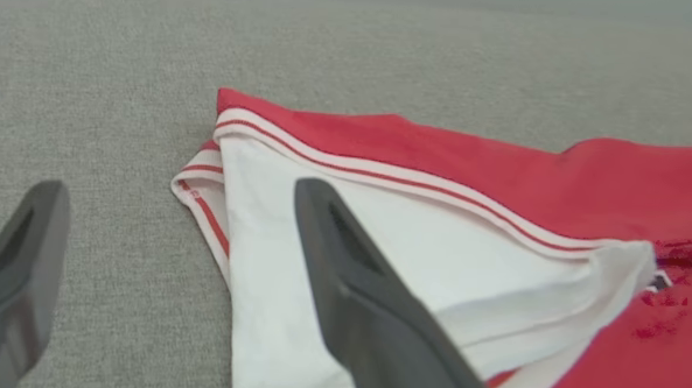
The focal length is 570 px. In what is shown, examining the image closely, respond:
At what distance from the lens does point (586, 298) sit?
246 millimetres

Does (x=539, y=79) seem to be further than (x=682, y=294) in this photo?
Yes

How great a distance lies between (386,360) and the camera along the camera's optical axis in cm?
7.5

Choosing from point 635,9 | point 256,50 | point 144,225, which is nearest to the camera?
point 144,225

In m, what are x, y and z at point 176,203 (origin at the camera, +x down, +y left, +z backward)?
(0.004, 0.069, -0.229)

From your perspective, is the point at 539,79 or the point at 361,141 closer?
the point at 361,141

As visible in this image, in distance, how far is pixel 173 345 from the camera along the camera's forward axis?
187 mm

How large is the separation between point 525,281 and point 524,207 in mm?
43

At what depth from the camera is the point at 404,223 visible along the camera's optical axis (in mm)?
241

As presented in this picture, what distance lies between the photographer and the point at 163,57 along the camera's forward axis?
0.997 feet

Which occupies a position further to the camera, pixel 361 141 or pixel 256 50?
pixel 256 50

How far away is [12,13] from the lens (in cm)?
30.2

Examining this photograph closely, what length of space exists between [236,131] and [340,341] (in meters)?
0.155

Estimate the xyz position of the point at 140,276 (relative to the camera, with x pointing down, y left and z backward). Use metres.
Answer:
(0.031, 0.074, -0.200)

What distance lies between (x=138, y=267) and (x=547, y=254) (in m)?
0.158

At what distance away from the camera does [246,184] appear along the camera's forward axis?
0.722 feet

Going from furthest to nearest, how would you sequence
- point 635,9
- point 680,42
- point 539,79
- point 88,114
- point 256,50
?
point 635,9, point 680,42, point 539,79, point 256,50, point 88,114

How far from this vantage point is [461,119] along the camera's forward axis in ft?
1.076

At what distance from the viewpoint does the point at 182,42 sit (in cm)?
32.2

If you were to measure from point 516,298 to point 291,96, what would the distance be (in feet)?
0.471

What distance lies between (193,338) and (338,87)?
17.5cm

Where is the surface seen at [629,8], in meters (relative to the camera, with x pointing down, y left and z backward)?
(-0.262, -0.388, -0.897)

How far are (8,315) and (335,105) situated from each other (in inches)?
9.88
